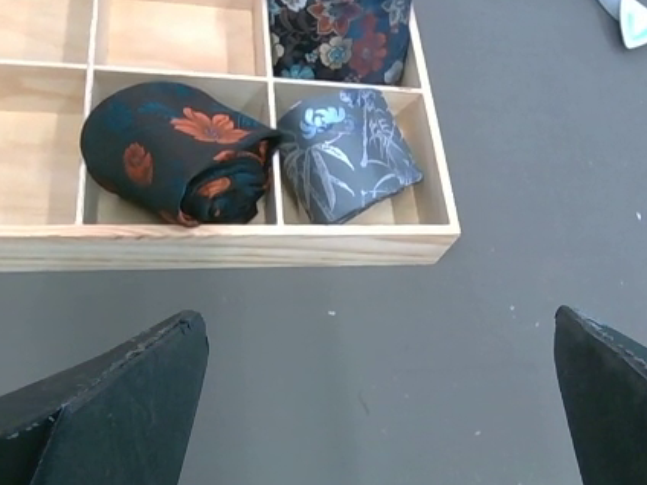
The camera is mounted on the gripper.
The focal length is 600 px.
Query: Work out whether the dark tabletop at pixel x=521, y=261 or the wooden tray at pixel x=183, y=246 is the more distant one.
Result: dark tabletop
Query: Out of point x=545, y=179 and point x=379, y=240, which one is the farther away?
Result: point x=545, y=179
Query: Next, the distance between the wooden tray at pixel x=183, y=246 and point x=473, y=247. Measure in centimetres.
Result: 20
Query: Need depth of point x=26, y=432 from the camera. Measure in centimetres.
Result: 8
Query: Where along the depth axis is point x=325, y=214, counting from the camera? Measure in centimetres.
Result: 36
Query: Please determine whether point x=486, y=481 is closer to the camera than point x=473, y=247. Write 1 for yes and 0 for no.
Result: 1
